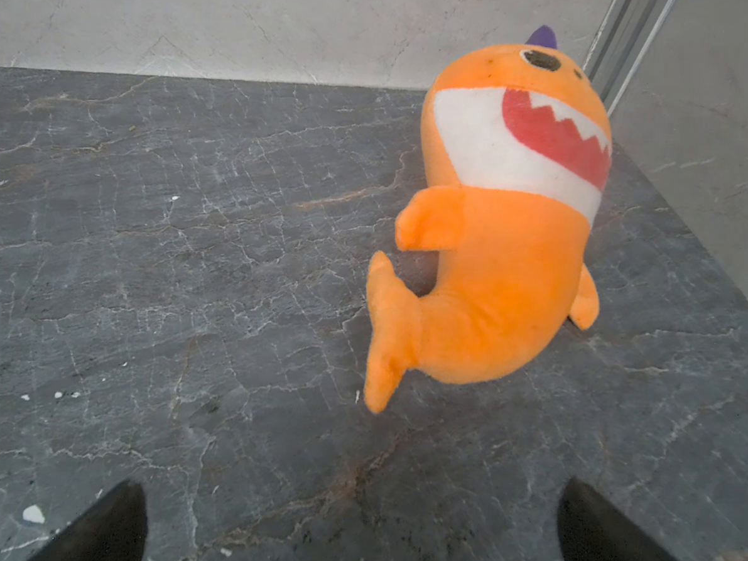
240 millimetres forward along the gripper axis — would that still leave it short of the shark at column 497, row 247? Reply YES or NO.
NO

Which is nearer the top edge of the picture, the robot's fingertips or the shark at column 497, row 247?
the shark at column 497, row 247

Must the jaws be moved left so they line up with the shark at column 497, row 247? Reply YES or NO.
NO

